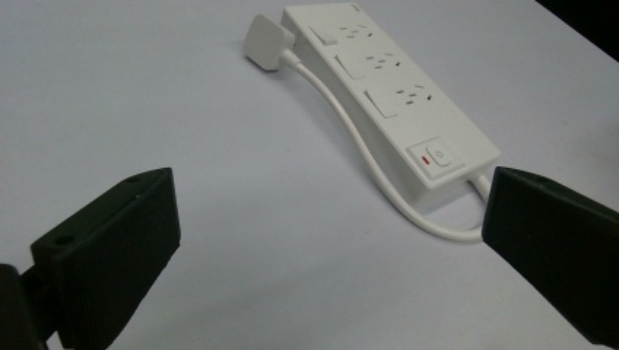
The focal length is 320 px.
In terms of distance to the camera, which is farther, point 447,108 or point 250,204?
point 447,108

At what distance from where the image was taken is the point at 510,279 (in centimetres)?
21.0

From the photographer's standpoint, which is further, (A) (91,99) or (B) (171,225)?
(A) (91,99)

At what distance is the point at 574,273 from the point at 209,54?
273 mm

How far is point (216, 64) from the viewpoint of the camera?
26.0cm

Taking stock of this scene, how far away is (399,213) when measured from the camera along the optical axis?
21.8 centimetres

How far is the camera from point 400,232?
0.210 m

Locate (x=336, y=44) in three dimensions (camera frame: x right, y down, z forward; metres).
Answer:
(0.023, -0.113, 0.273)

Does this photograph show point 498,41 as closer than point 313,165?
No

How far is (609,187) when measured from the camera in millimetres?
295

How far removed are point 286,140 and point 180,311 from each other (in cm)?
12.9

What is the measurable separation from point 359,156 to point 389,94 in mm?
57

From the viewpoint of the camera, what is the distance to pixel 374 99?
240mm

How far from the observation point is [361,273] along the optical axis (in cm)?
18.7

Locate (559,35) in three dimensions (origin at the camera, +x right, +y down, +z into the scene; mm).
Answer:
(384, -214, 482)

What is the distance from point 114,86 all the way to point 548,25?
0.608 meters

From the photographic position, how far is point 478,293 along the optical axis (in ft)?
0.649
